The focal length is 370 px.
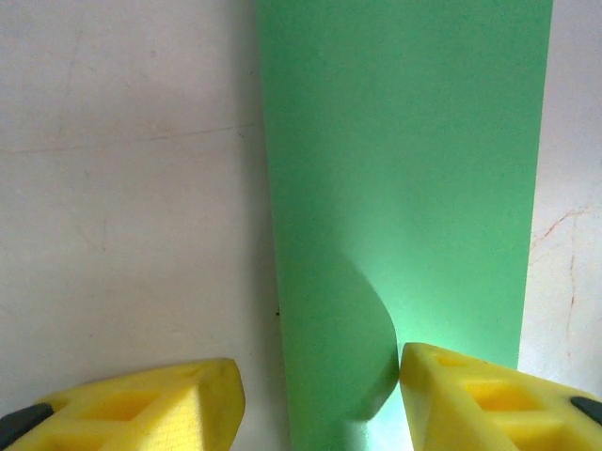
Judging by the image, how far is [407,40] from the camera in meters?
0.078

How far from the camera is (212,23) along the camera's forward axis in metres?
0.068

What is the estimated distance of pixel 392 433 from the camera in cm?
9.9

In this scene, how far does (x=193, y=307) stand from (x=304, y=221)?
0.098 feet

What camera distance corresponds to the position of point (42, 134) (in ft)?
0.204

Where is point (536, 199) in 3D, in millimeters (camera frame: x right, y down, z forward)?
(71, -8, 110)

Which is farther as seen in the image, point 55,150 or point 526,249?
point 526,249

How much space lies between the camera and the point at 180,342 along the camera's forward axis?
7.9 centimetres

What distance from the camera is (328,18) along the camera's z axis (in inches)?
2.75

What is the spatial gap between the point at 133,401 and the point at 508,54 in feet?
0.380

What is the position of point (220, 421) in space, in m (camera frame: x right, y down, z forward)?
(-0.018, 0.043, 0.080)

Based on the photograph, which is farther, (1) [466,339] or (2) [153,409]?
(1) [466,339]

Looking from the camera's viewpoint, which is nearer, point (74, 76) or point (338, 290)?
point (74, 76)

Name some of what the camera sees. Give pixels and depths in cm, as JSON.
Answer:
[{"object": "paper", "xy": [376, 311], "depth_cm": 8.8}]

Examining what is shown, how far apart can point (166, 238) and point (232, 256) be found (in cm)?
1.4

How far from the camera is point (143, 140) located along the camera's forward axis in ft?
0.223

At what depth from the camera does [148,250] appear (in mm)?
72

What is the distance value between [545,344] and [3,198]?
15.7 cm
